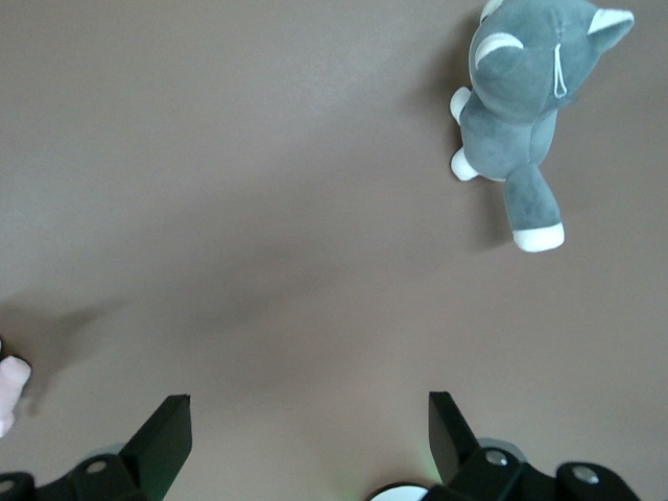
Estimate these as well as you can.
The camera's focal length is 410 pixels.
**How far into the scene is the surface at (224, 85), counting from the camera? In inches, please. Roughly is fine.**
~19 inches.

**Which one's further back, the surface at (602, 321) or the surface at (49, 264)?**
The surface at (602, 321).

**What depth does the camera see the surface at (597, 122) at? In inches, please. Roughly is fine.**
~20 inches.

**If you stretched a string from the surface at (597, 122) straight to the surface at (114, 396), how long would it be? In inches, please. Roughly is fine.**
~30 inches.

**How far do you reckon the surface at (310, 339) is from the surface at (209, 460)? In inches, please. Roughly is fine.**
~10 inches.

